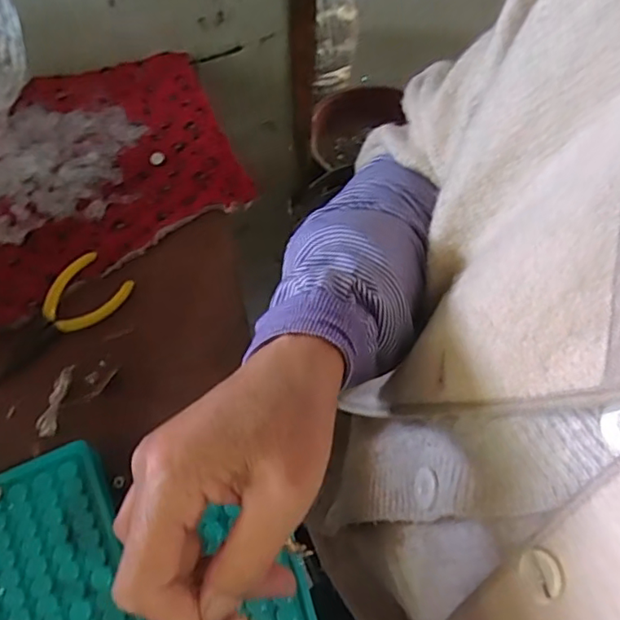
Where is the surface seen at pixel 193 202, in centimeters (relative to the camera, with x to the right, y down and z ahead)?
(-9.8, -8.8, 47.2)

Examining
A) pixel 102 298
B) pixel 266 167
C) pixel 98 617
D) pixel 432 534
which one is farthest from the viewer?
pixel 266 167

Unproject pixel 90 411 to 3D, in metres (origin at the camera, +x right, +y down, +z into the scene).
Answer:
(-0.151, 0.071, 0.373)

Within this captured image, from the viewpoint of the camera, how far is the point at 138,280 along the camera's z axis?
434 millimetres

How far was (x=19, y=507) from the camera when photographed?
0.32 metres

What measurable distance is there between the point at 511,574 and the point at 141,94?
1.680 ft

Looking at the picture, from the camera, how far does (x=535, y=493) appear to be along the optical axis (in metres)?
0.26

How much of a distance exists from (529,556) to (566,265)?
0.13 metres

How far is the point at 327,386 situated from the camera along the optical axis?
0.803 feet

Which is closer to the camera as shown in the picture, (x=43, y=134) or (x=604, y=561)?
(x=604, y=561)

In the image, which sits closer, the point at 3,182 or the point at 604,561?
the point at 604,561

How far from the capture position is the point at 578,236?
23.7 cm

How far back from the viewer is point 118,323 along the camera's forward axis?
1.351ft

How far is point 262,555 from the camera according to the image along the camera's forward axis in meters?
0.21

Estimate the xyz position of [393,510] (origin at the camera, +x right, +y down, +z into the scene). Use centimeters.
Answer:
(5.3, 13.0, 35.2)

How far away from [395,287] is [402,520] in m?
0.15

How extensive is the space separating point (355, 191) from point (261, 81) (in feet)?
1.09

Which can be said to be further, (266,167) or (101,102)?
(266,167)

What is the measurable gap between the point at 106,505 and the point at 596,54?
0.33m

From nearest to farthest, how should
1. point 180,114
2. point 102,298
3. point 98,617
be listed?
point 98,617 < point 102,298 < point 180,114

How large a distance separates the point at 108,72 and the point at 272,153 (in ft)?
0.72

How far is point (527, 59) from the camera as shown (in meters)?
0.26

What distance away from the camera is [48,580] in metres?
0.29
